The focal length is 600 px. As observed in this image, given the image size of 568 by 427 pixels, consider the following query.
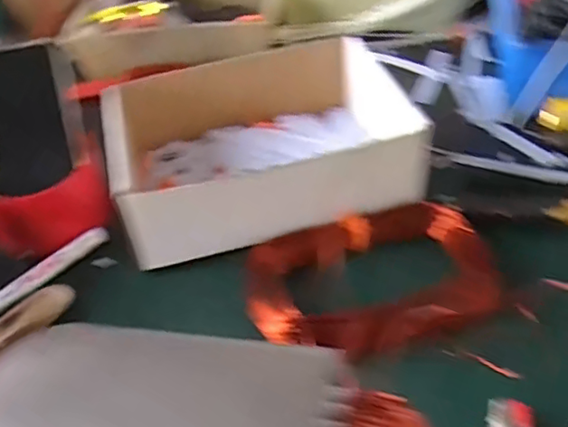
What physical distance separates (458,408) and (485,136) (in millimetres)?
309

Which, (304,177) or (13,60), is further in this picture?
(13,60)

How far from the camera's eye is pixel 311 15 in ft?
2.679

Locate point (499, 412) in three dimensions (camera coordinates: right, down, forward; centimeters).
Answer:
(13.0, 12.0, 36.4)

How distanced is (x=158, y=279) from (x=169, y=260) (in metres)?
0.021

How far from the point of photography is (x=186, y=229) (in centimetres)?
47.2

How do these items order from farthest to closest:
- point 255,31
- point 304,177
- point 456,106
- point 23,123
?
1. point 255,31
2. point 456,106
3. point 23,123
4. point 304,177

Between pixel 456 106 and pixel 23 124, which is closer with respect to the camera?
pixel 23 124

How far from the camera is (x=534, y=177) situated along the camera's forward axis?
52.8cm

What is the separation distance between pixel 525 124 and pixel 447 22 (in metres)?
0.224

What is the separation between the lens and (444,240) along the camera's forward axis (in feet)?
1.534

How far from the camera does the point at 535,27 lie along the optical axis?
1.804ft

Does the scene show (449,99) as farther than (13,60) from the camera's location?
Yes

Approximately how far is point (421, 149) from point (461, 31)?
33.3 centimetres

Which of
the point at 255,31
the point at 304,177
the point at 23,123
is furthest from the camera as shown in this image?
the point at 255,31

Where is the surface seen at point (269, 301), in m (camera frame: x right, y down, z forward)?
(-0.010, 0.065, 0.448)

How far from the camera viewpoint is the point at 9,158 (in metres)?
0.534

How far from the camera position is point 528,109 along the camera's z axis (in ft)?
1.878

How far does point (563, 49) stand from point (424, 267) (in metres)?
0.246

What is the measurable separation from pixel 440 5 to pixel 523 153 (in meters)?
0.259

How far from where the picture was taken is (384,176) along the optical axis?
479mm

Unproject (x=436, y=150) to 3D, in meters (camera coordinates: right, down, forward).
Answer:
(0.145, -0.060, 0.575)

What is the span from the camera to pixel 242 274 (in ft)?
1.530
